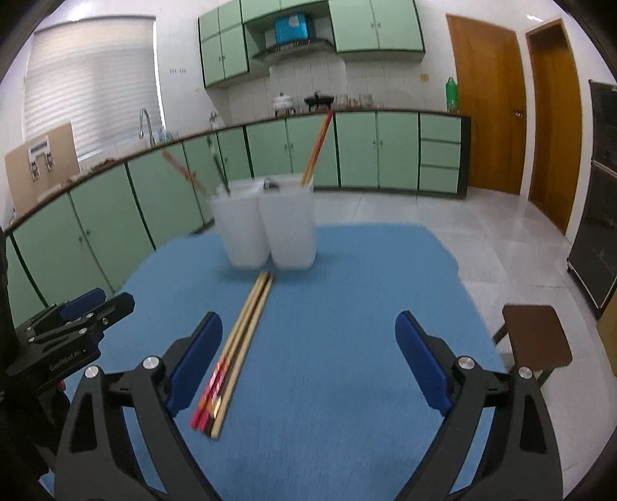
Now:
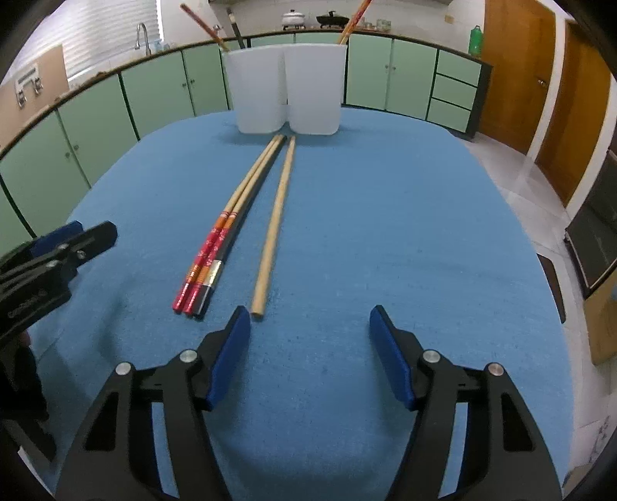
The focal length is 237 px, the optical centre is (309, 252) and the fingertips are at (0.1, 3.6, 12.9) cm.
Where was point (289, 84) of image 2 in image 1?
[265, 228]
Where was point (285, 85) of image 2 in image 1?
[263, 229]
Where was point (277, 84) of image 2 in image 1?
[256, 228]
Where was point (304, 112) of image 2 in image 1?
[283, 252]
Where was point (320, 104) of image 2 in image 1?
[295, 244]
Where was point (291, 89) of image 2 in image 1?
[268, 232]
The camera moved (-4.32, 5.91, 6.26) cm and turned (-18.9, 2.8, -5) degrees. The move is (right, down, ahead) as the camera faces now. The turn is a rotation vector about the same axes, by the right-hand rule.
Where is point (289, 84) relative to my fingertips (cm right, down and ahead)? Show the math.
In image 1: (265, 228)
Lens distortion: too large to triangulate
Estimated depth ≈ 22.9 cm
Right of the camera ≈ -2.4 cm
Down from the camera ≈ -19.9 cm
From the fingertips = (right, down, depth) - fingertips = (-2.4, -19.9, 22.9) - (0.1, 3.6, 12.9) = (-2.5, -23.5, 10.0) cm
If I closed now, would that point be between the fingertips? no
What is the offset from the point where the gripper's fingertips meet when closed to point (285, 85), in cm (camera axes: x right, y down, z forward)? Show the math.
In image 1: (263, 229)
Lens distortion: too large to triangulate
Estimated depth ≈ 24.0 cm
Right of the camera ≈ -3.0 cm
Down from the camera ≈ -20.7 cm
From the fingertips = (right, down, depth) - fingertips = (-3.0, -20.7, 24.0) - (0.1, 3.6, 12.9) = (-3.1, -24.3, 11.1) cm
If I closed now, would that point be between the fingertips? no
